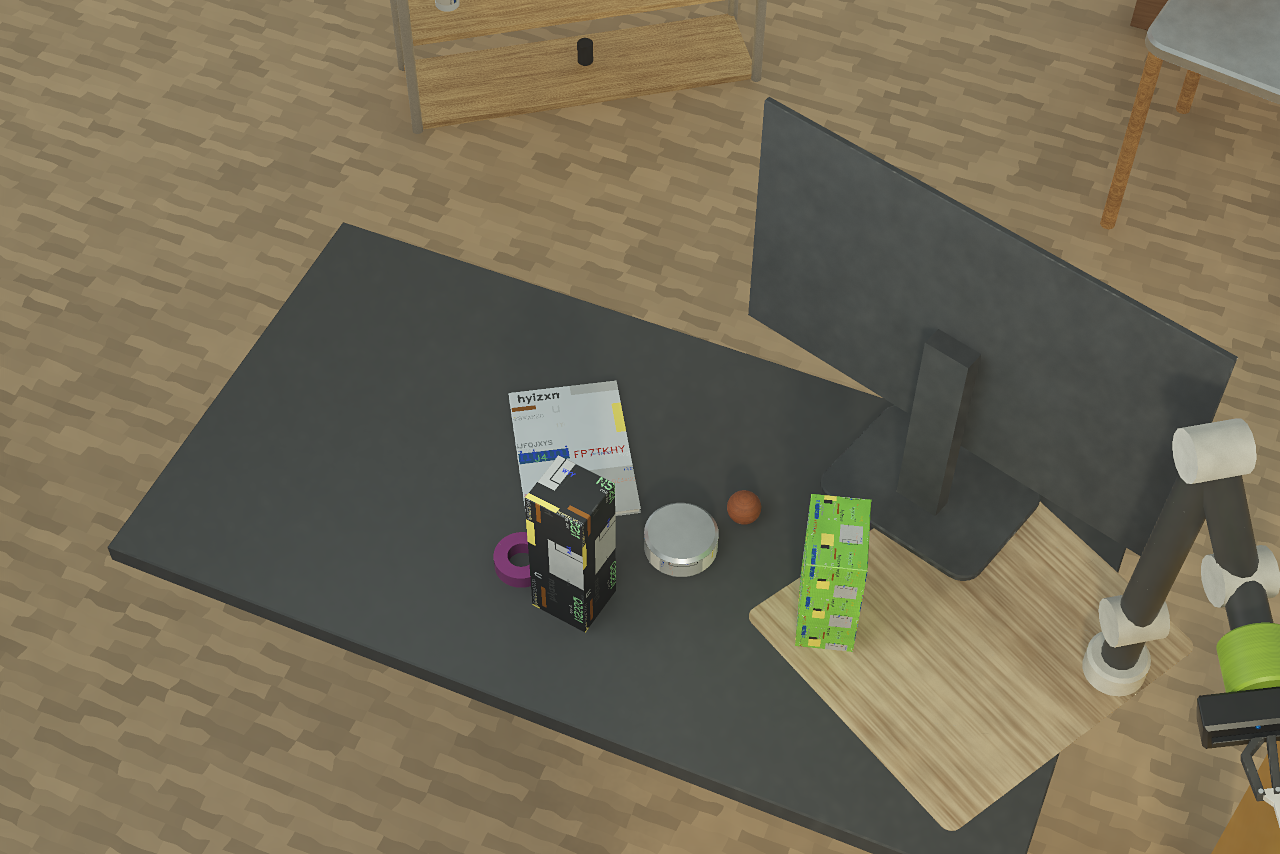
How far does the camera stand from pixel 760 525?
7.212 ft

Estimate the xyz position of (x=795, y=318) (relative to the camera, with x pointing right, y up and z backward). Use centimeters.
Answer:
(17.9, 12.5, -218.0)

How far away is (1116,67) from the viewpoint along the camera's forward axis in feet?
12.810

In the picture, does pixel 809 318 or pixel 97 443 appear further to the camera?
pixel 97 443

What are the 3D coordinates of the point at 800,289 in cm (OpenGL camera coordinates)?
(18.2, 15.6, -213.8)

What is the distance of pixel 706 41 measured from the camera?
3.925 m

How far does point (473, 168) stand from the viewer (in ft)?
12.186

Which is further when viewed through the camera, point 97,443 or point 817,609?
point 97,443

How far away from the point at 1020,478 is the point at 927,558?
5.92 inches

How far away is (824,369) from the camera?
3405 mm

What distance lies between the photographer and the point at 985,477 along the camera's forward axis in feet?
7.314

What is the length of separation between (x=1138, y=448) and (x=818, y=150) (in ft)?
1.471

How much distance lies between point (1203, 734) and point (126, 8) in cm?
300.4

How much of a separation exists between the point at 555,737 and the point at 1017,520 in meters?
1.017

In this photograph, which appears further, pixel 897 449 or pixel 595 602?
pixel 897 449

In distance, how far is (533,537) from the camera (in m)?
2.016

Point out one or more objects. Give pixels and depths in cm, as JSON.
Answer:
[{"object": "book", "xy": [575, 436], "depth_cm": 226.5}, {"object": "ball", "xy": [744, 507], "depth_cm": 217.0}]

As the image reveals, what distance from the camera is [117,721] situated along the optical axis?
2960 millimetres
